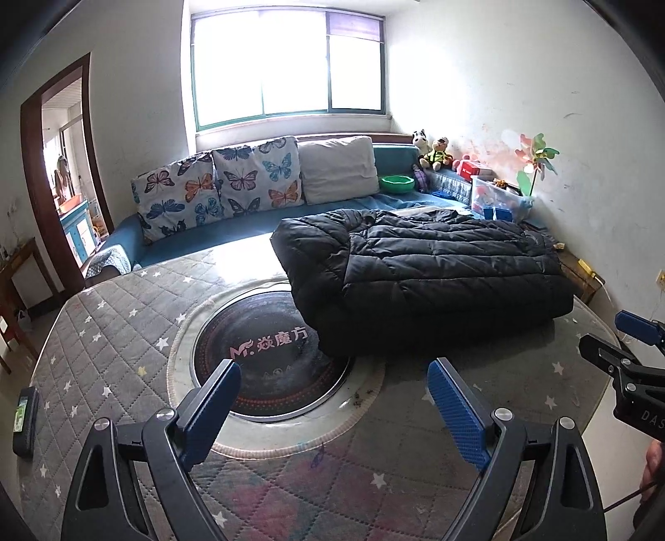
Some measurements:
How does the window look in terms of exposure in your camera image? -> The window is overexposed, with bright white light washing out whatever is outside.
The blue sofa at x=199, y=237 — depth? -> 134 cm
Who's farther from the camera here, the spot at pixel x=128, y=228 or the spot at pixel x=291, y=79? -> the spot at pixel x=291, y=79
Please tell me the depth of the green bowl at x=396, y=183 as seen from the camera. -> 176 cm
The spot at pixel x=427, y=98 or the spot at pixel x=331, y=121, farther from camera? -> the spot at pixel x=331, y=121
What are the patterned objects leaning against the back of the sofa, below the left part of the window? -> They are white cushions with a butterfly pattern.
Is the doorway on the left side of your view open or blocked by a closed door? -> Open
